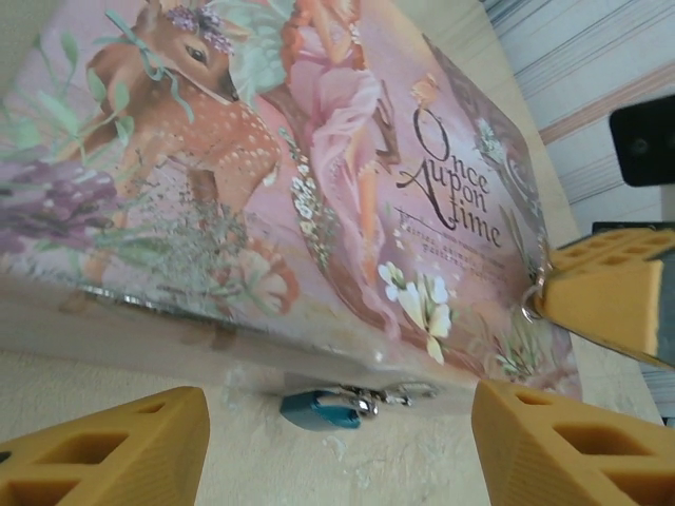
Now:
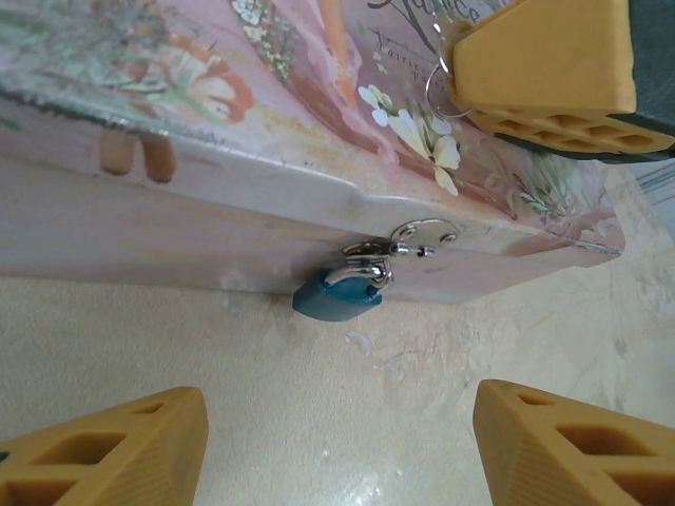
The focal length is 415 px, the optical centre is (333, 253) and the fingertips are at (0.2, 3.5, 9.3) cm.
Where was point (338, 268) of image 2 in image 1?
[331, 394]
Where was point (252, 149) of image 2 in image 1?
[293, 337]
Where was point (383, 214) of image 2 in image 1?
[380, 378]
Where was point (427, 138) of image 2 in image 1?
[426, 309]
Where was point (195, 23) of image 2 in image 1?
[267, 226]
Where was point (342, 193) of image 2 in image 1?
[352, 366]
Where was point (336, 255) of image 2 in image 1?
[332, 384]
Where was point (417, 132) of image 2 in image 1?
[418, 303]
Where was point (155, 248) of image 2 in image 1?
[185, 362]
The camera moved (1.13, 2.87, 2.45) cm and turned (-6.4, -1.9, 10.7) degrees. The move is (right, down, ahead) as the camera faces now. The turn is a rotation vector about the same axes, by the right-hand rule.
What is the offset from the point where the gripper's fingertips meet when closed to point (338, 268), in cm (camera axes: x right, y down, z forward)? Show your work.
Match in image 1: (331, 394)
Lens distortion: small
Without the rotation = (331, 394) rotated by (6.4, 1.9, -10.7) degrees = (366, 341)
Disparity in y = 341 - 268 = 73 px
Pixels from centre = 341 - 253 = 88 px
Depth = (focal length × move down - pixels from centre × move ahead) / disparity = (415 × 2.87 - 88 × 2.45) / 73 = (1191.05 - 215.6) / 73 = 975.45 / 73 = 13.4 cm
Right of the camera = (x - centre x) × depth / focal length = (338 - 333) × 13.4 / 415 = 0.2 cm
Down from the camera = (y - centre y) × depth / focal length = (268 - 253) × 13.4 / 415 = 0.5 cm
Offset = (right, down, depth) - fingertips = (0.2, 0.5, 13.4) - (0.2, 3.5, 9.3) = (0.0, -3.0, 4.1) cm
If I closed now, would that point be between the fingertips? no
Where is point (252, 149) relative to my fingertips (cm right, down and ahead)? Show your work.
Match in image 1: (293, 337)
Lens distortion: small
Without the rotation = (293, 337) rotated by (6.4, 1.9, -10.7) degrees = (319, 294)
Disparity in y = 294 - 149 = 145 px
Pixels from centre = 294 - 253 = 41 px
Depth = (focal length × move down - pixels from centre × move ahead) / disparity = (415 × 2.87 - 41 × 2.45) / 145 = (1191.05 - 100.45) / 145 = 1090.6 / 145 = 7.5 cm
Right of the camera = (x - centre x) × depth / focal length = (252 - 333) × 7.5 / 415 = -1.5 cm
Down from the camera = (y - centre y) × depth / focal length = (149 - 253) × 7.5 / 415 = -1.9 cm
Offset = (right, down, depth) - fingertips = (-1.5, -1.9, 7.5) - (0.2, 3.5, 9.3) = (-1.7, -5.4, -1.8) cm
If I closed now, would that point be between the fingertips? no
